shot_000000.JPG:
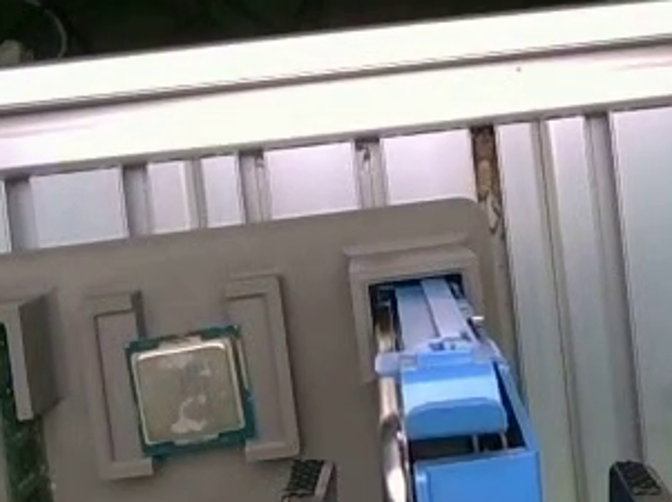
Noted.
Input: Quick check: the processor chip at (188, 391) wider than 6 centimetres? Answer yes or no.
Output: No
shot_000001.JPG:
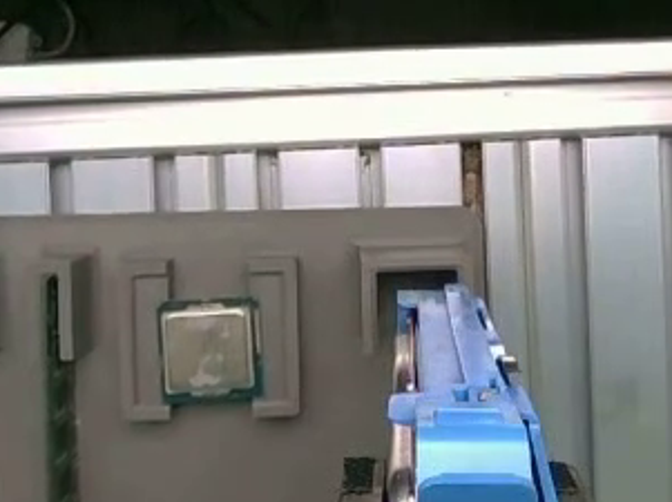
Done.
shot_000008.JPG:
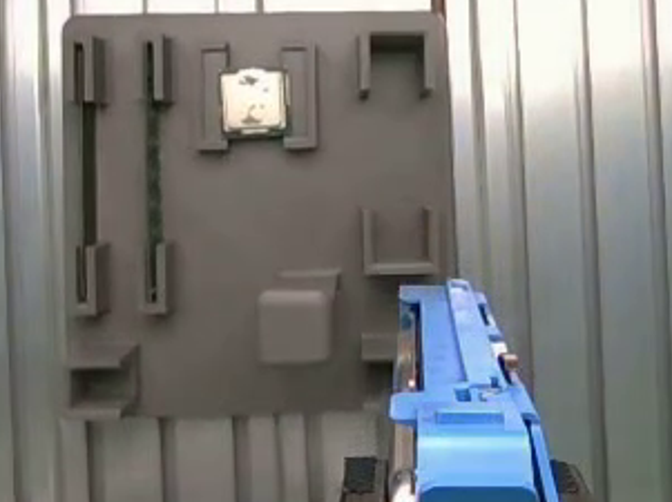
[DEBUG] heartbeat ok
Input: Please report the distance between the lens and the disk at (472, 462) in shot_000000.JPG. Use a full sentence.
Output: From where the picture was taken, the disk at (472, 462) in shot_000000.JPG is about 14.6 centimetres away.
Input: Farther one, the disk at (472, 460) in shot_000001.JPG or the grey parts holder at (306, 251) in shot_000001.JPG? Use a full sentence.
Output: Comparing how far the disk at (472, 460) in shot_000001.JPG and the grey parts holder at (306, 251) in shot_000001.JPG are from the camera, the farther is the grey parts holder.
